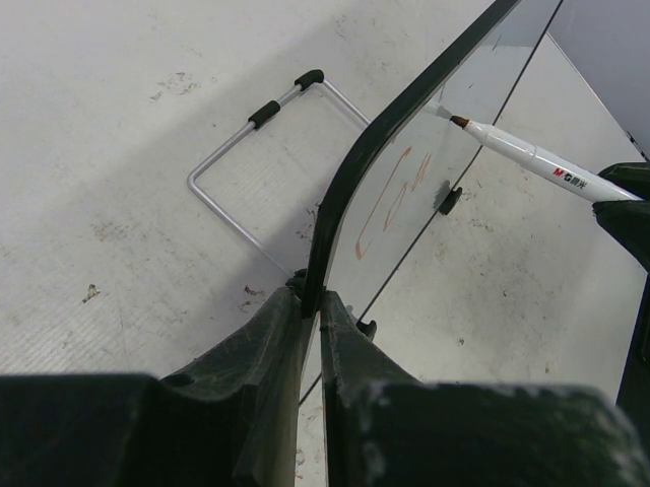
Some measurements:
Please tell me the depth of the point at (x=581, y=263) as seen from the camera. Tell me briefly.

The range from the camera to the point at (x=581, y=263) is 49.2 cm.

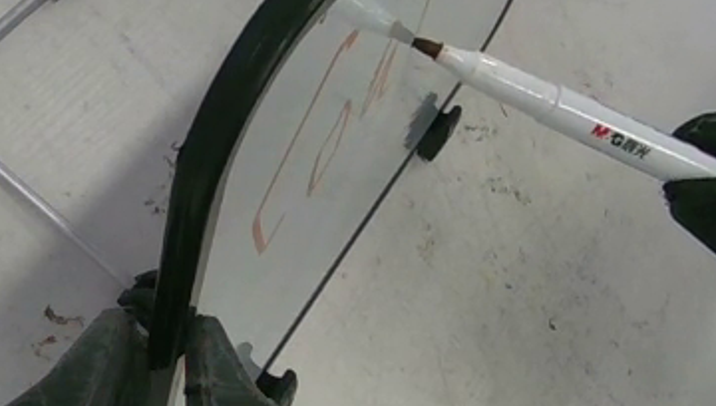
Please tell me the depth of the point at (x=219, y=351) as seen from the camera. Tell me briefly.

The range from the camera to the point at (x=219, y=351) is 11.7 cm.

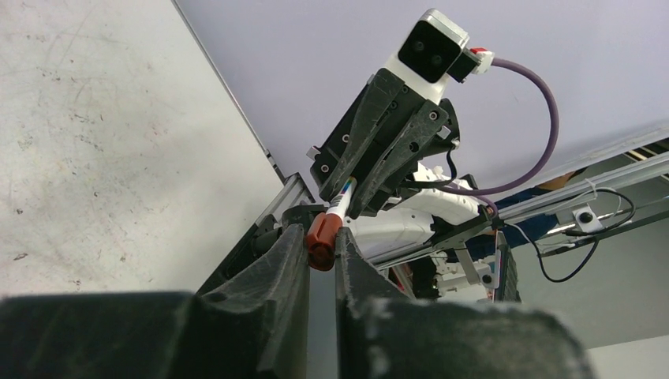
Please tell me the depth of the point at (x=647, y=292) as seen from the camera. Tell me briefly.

The range from the camera to the point at (x=647, y=292) is 198.3 cm.

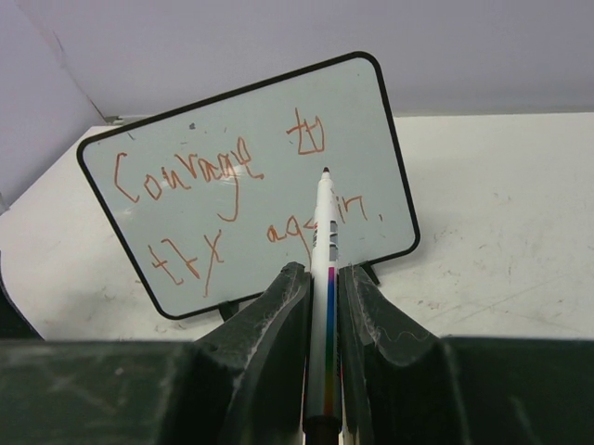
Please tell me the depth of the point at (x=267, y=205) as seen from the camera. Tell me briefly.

The range from the camera to the point at (x=267, y=205) is 40.9 cm.

